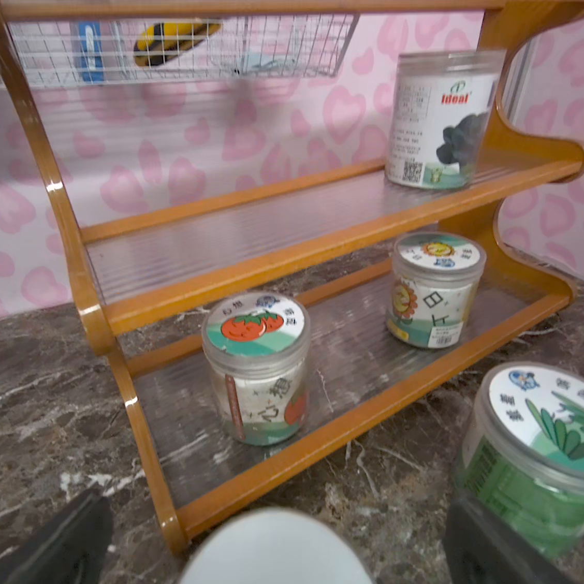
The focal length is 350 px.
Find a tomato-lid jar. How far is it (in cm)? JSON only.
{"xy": [256, 370], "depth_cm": 23.7}
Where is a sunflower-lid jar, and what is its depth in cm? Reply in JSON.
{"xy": [433, 290], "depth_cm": 33.0}
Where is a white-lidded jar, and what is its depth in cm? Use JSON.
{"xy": [275, 565], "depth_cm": 14.3}
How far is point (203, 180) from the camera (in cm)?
50.9
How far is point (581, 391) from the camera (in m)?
0.221
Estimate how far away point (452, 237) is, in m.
0.363
